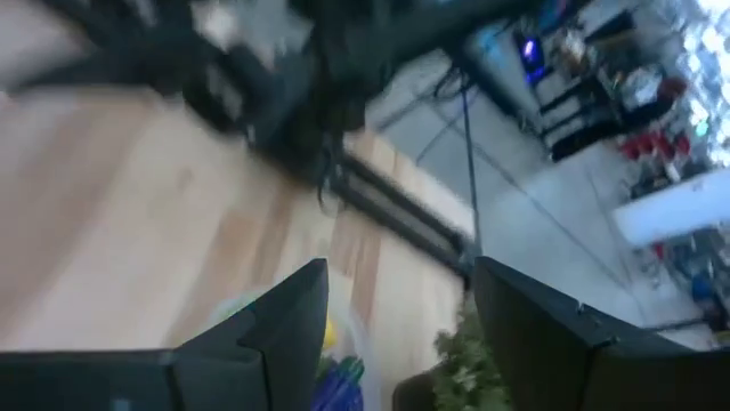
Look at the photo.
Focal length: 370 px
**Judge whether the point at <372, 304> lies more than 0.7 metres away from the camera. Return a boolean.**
false

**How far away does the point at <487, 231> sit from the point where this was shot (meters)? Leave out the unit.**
2.60

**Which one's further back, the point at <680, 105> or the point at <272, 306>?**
point at <680, 105>

